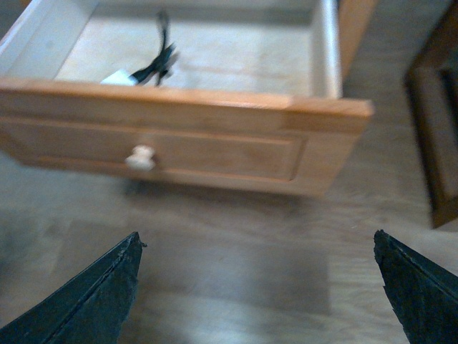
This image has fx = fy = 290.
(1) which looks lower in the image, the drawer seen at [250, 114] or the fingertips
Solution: The fingertips are lower in the image.
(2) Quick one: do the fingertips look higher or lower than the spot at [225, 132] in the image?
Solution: The fingertips are lower in the image.
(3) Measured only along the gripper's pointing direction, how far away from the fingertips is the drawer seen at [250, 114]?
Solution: It's 122mm.
